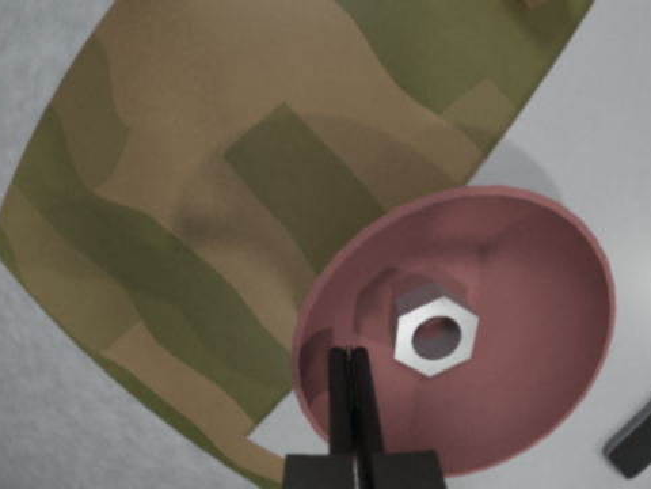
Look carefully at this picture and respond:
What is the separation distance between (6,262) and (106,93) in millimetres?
126

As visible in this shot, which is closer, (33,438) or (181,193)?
(181,193)

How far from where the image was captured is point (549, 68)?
13.1 centimetres

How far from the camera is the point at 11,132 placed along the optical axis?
777 millimetres

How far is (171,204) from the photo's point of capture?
15.6 centimetres

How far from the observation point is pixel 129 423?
1037 mm

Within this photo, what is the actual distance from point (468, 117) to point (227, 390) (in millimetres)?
173

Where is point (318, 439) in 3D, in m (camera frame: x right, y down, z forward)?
(-0.003, 0.106, 0.188)

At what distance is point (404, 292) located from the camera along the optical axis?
15.6cm

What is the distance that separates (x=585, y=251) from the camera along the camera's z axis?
117 mm

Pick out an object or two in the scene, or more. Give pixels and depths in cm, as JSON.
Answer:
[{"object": "nut", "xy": [437, 347], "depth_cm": 15.4}, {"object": "bowl", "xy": [517, 302], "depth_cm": 15.5}]

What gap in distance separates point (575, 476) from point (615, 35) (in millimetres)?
276

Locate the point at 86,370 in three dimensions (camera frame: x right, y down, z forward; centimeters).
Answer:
(-75.1, 39.7, 98.5)

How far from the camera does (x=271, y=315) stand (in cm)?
16.9

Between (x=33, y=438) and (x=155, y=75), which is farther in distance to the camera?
(x=33, y=438)

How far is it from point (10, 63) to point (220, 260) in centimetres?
113.0

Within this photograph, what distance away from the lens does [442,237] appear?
0.14 metres

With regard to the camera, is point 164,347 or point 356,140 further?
point 164,347
